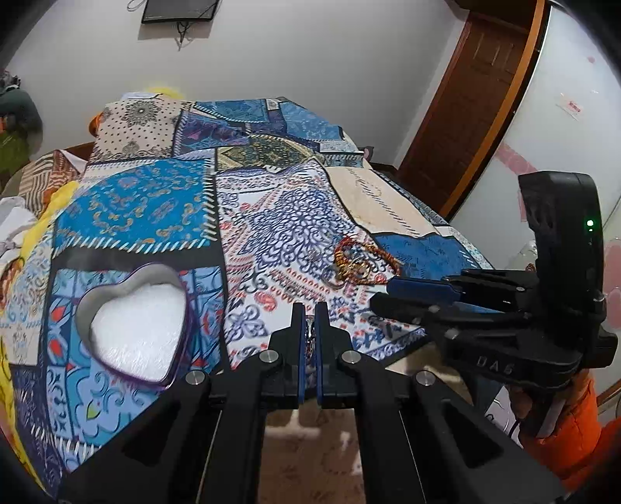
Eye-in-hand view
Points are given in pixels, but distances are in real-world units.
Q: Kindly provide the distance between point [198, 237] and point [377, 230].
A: 0.208 meters
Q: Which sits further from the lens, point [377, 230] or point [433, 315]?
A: point [377, 230]
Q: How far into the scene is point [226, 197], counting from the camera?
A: 0.295 meters
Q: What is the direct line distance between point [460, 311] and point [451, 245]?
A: 0.260 meters
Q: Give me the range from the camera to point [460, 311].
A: 0.111 meters
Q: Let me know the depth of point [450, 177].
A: 1.604 meters
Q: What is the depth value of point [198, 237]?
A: 0.244 meters
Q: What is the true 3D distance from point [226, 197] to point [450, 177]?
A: 1.858 meters
